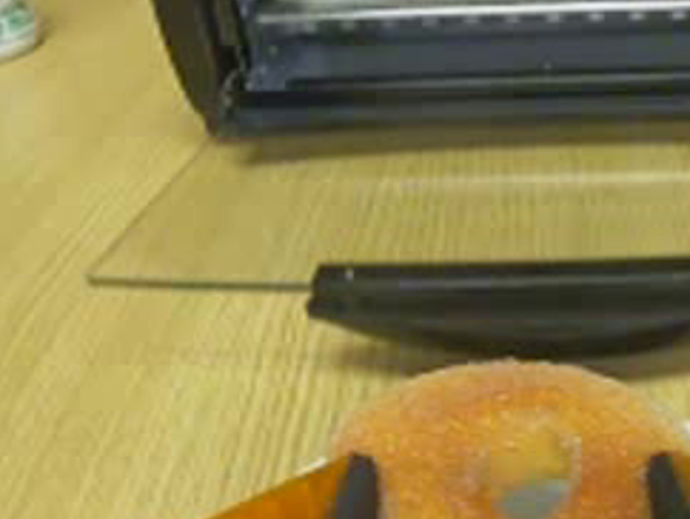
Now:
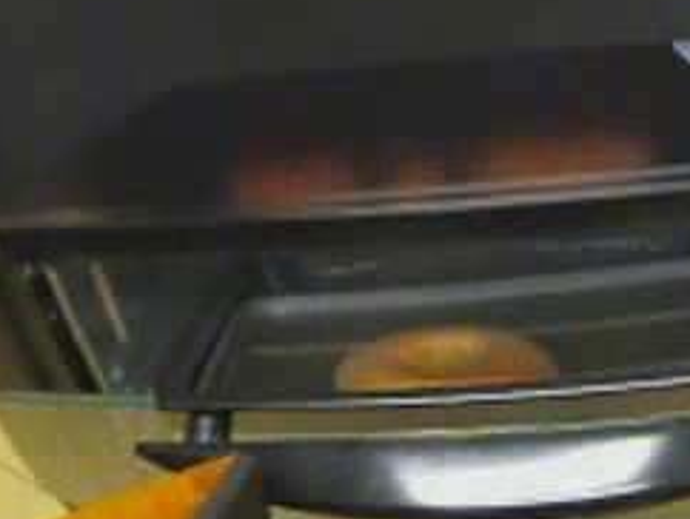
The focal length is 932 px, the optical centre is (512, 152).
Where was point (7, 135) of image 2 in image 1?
out of view
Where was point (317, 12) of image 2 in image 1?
out of view
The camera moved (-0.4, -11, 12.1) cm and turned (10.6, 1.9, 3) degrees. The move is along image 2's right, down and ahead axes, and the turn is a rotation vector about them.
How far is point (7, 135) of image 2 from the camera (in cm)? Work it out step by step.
Match in image 1: out of view, so can't triangulate
Depth ~ 82.6 cm
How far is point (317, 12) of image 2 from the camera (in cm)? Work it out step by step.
Match in image 1: out of view, so can't triangulate
Depth ~ 77.5 cm
